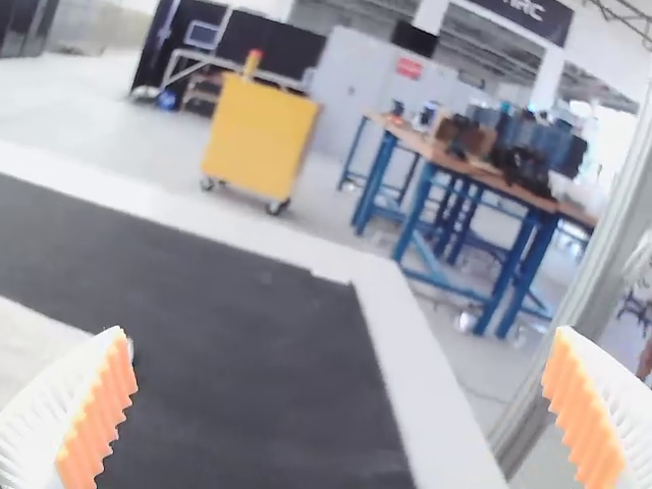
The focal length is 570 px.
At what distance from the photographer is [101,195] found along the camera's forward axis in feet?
3.069

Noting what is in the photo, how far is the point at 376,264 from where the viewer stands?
1.143 meters

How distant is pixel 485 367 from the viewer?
291.3cm

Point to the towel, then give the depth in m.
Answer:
(41, 341), 0.468 m

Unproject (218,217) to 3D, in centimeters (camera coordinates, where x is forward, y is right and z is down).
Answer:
(106.1, -22.1, -7.5)

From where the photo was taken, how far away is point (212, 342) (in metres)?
0.612

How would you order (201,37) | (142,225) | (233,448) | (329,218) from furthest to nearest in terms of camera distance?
(201,37), (329,218), (142,225), (233,448)

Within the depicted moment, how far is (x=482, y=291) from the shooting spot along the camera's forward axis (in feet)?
12.066

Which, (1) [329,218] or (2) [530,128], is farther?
(1) [329,218]

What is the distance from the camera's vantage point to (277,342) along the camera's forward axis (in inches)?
26.43

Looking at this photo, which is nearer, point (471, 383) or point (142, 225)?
point (142, 225)

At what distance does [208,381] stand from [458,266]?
12.050ft

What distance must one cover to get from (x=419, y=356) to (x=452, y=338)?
8.074ft

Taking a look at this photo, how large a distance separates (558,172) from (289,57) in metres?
4.467

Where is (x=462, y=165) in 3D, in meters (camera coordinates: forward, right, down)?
(2.342, 0.551, -0.393)

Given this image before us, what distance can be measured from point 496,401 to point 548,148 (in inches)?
53.38

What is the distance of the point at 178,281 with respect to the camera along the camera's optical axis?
2.392ft

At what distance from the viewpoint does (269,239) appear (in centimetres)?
104.4
